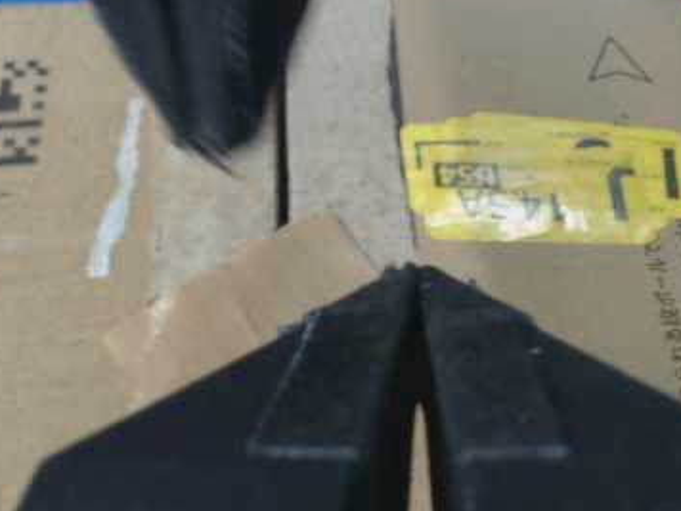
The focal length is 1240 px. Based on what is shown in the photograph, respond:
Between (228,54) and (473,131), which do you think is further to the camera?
(473,131)

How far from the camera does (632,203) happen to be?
0.25 metres

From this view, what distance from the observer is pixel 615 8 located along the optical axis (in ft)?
0.93

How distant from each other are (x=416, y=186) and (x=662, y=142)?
5.5cm

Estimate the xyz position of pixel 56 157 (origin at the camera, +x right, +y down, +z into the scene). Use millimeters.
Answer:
(-57, -20, 255)

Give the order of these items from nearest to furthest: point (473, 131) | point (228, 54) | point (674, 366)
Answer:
point (228, 54)
point (674, 366)
point (473, 131)

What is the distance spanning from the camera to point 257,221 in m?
0.24

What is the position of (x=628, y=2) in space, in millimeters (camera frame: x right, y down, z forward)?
(67, -59, 286)

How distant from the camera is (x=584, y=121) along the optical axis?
0.860 ft

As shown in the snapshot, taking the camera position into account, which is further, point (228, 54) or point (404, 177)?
point (404, 177)

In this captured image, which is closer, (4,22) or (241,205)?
(241,205)

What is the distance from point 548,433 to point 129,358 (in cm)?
14.8

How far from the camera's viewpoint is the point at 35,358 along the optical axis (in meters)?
0.23

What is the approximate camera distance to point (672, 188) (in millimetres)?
252

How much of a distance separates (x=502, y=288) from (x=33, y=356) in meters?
0.09

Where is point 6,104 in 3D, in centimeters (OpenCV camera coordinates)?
(-6.9, -3.1, 26.4)

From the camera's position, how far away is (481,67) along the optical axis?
270 mm

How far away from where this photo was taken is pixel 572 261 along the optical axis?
24.0 cm

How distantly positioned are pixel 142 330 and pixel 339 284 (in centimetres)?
3.7

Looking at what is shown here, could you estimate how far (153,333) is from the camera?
0.753 feet

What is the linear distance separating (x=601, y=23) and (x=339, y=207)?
0.08 meters

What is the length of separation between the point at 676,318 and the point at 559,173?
4.0 cm

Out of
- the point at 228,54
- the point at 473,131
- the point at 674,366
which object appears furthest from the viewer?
the point at 473,131
